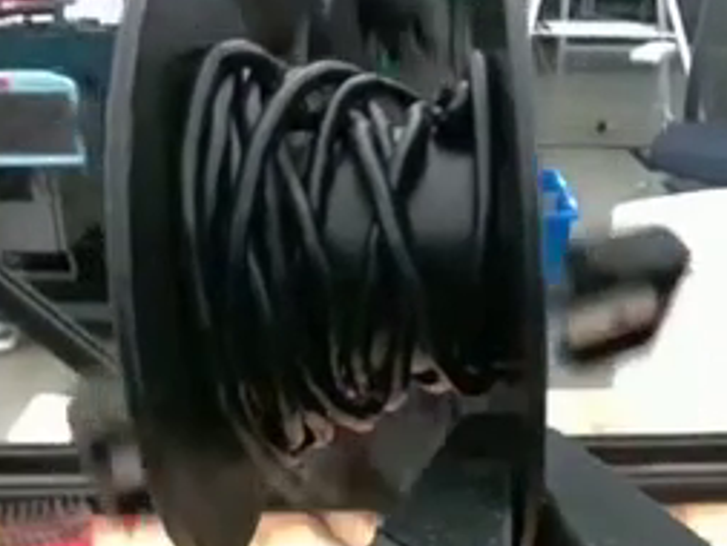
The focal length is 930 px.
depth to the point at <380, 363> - 0.112 m
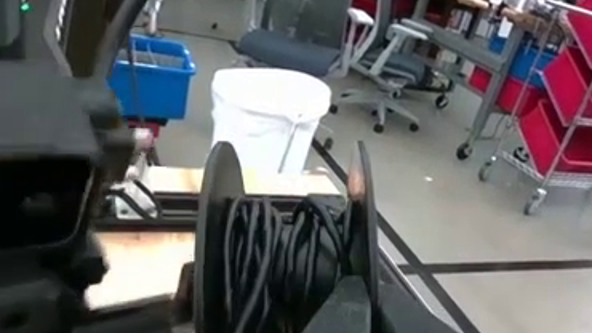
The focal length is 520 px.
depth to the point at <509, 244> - 2.533 m
